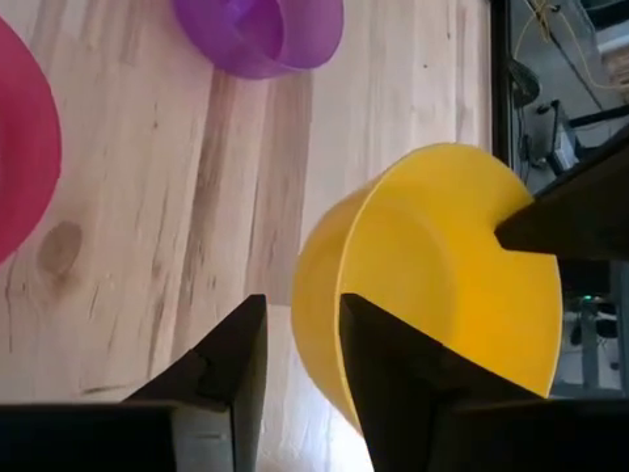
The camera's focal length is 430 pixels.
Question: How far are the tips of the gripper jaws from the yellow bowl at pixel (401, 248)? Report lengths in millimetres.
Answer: Estimated at 94 millimetres.

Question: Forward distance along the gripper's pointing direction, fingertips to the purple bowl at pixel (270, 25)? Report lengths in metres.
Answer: Approx. 0.239 metres.

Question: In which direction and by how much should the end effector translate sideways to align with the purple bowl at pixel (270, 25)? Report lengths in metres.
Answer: Approximately 0.011 metres left.

